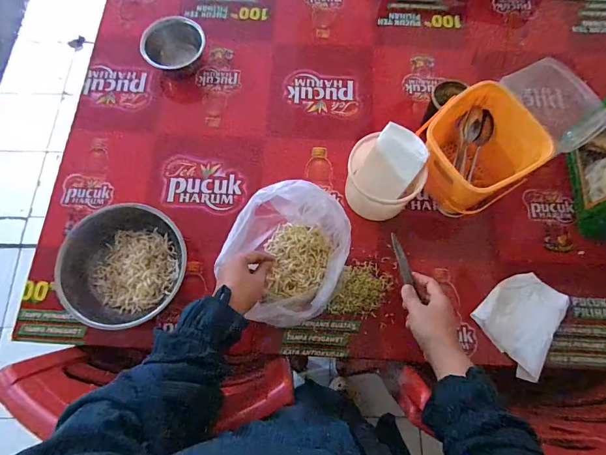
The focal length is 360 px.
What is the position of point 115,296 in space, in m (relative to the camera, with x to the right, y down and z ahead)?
(-0.313, 0.116, 0.606)

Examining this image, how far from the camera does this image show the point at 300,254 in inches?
24.21

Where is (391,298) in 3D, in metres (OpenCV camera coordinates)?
(0.152, 0.122, 0.619)

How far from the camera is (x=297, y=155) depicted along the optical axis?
2.332ft

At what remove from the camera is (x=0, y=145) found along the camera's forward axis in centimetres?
152.3

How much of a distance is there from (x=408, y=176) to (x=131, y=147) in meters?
0.52

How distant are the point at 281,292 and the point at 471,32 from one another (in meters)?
0.80

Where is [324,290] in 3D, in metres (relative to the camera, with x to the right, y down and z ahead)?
(0.034, 0.101, 0.586)

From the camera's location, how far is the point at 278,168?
701 mm

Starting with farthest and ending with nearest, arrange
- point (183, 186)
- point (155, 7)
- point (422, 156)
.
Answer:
point (155, 7), point (183, 186), point (422, 156)

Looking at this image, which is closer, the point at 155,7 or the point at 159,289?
the point at 159,289

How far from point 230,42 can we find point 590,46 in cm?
81.4

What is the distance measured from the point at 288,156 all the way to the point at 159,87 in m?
0.31

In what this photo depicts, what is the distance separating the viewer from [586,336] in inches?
23.51

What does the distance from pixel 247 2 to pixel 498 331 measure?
84.6cm

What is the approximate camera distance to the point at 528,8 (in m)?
0.84

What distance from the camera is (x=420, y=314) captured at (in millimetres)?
515

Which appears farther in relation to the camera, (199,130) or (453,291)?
(199,130)

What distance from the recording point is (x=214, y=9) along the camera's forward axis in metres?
0.81

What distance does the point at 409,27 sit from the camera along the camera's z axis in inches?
32.00

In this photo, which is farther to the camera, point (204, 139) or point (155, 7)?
point (155, 7)

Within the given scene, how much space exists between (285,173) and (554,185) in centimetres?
50.9

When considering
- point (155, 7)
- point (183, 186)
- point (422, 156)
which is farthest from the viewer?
point (155, 7)
